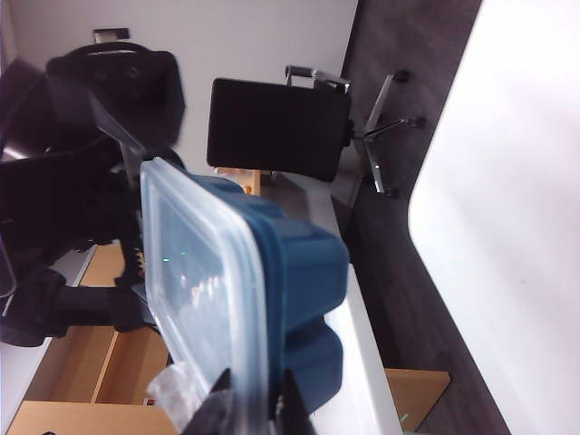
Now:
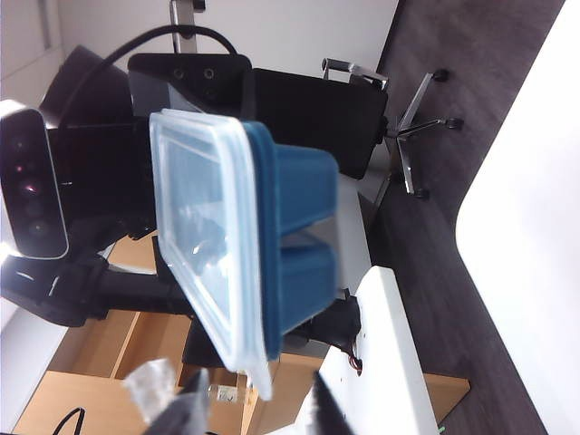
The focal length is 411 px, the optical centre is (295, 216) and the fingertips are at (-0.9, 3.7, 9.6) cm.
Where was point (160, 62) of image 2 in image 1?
[80, 63]
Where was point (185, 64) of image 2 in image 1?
[106, 65]
